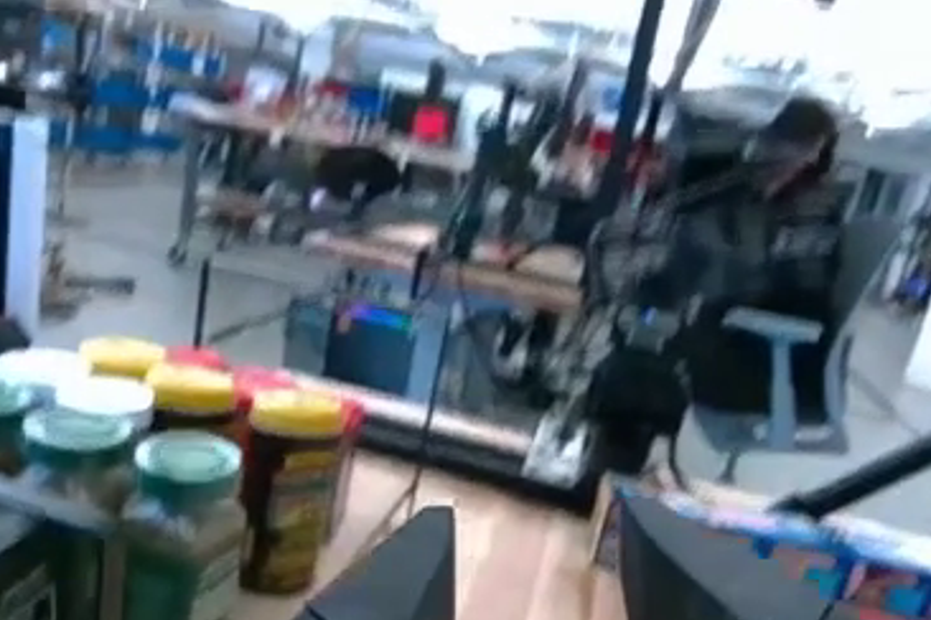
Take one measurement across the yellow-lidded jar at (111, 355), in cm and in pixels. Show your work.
Physical size: about 4.4 cm
Opposite edges: (79, 351), (162, 362)
Apparent size = sqrt((162 - 79)^2 + (362 - 351)^2) = 84 px
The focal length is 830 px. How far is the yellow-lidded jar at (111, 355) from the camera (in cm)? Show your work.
Distance = focal length * physical size / apparent size = 830 * 4.4 / 84 = 43.5 cm
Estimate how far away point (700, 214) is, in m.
0.58
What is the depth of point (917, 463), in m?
0.65
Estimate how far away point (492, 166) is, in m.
2.50
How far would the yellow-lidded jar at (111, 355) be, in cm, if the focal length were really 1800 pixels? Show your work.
Distance = focal length * physical size / apparent size = 1800 * 4.4 / 84 = 94.3 cm
